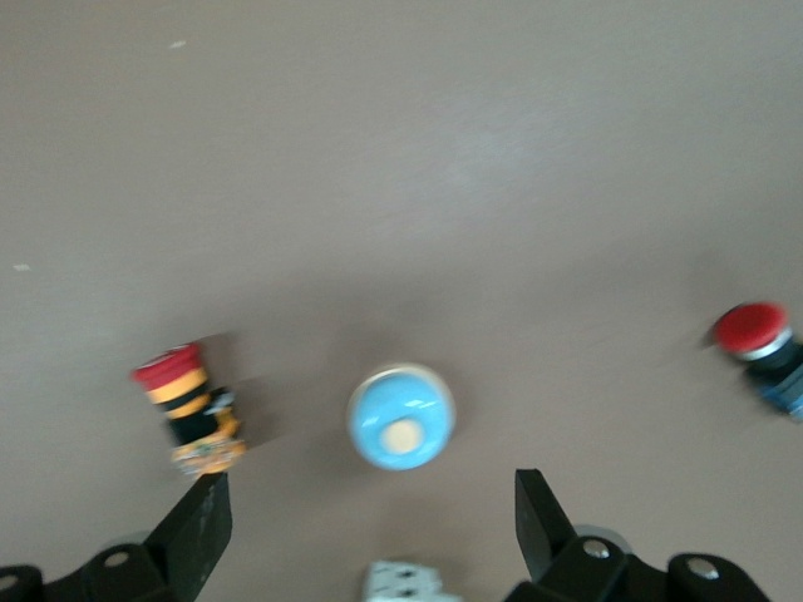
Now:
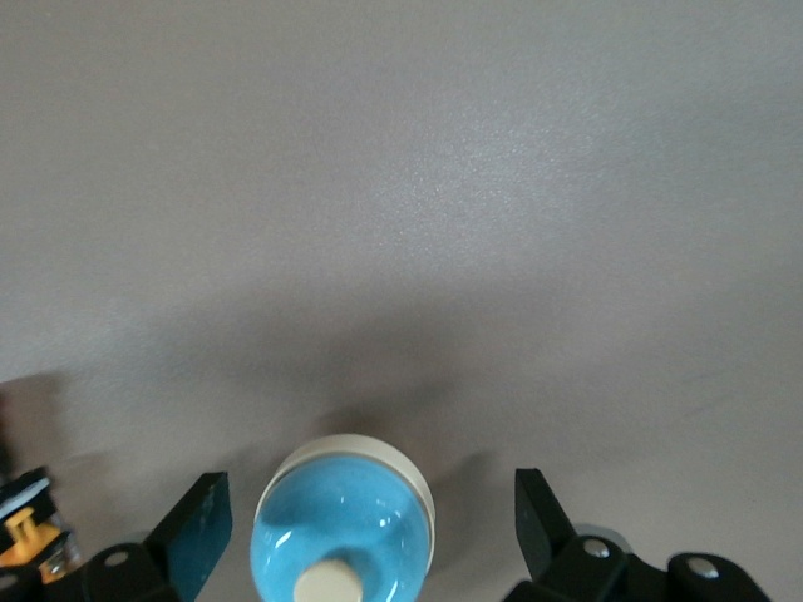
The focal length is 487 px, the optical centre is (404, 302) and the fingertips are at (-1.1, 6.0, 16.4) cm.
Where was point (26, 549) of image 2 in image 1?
[227, 429]
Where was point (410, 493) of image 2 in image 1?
[437, 392]
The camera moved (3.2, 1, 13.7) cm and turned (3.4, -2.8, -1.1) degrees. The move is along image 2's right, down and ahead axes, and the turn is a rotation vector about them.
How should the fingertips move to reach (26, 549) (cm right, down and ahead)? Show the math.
Same point in image 1: (227, 429)
Lens distortion: small
Corrected for the turn = (227, 429) rotated by (-3.4, 2.8, 1.1) degrees = (248, 455)
Shift in x = 248 - 26 = 222 px
Pixels from centre = 248 - 404 = -156 px
Depth = (focal length * move right - pixels from centre * move ahead) / shift = (487 * 3.2 - (-156) * 13.7) / 222 = (1558.4 - (-2137.2)) / 222 = 3695.6 / 222 = 16.6 cm
Right of the camera: about -13.0 cm
Down from the camera: about 8.5 cm
From the fingertips = (right, down, depth) - fingertips = (-13.0, 8.5, 16.6) - (-1.1, 6.0, 16.4) = (-11.9, 2.5, 0.2) cm
If I closed now, would that point be between the fingertips? no
